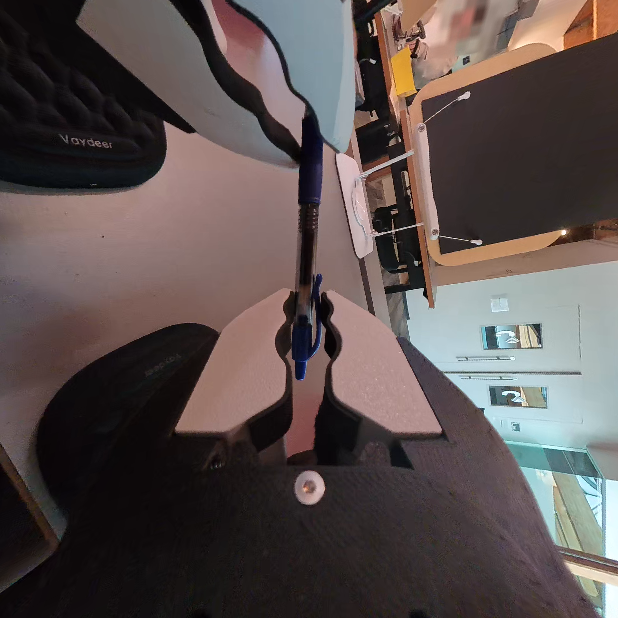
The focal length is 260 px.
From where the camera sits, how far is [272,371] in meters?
0.080

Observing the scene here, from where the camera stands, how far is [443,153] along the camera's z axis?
0.488 metres

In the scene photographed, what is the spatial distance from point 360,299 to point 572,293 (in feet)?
16.004

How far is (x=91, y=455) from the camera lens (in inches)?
5.03

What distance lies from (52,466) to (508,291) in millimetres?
5162

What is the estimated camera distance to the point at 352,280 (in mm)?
543

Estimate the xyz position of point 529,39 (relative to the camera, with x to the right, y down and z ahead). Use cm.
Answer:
(359.7, -440.7, 423.9)

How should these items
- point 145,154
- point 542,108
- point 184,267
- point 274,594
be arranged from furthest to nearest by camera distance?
point 542,108 → point 184,267 → point 145,154 → point 274,594

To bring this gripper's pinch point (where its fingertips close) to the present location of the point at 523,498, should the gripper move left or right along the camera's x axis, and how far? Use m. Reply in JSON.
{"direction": "right", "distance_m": 0.044}

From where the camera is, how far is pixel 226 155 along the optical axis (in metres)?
0.257

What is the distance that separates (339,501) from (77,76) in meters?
0.226

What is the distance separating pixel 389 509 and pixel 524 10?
6.081 meters

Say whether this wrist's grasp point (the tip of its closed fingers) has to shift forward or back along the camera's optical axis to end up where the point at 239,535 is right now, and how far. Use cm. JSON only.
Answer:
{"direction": "back", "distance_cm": 10.1}

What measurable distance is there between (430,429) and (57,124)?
0.688 ft

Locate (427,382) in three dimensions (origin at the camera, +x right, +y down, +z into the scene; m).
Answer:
(0.035, 0.022, 0.077)

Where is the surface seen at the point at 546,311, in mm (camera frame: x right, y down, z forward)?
(3617, 42, 3956)

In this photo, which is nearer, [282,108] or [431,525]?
[431,525]

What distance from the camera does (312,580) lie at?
0.129 feet

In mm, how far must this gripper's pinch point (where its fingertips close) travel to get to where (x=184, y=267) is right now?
117

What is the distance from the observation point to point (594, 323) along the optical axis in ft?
12.231

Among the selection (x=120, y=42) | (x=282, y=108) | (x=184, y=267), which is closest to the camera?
(x=120, y=42)

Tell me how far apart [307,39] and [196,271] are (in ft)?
0.557

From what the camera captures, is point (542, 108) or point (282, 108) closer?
point (282, 108)

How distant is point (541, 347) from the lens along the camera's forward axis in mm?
4111

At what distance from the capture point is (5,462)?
0.116m

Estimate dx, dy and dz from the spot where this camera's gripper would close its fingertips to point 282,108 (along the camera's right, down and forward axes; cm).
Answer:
(-3.7, -27.2, 21.9)

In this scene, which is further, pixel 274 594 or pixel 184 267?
pixel 184 267
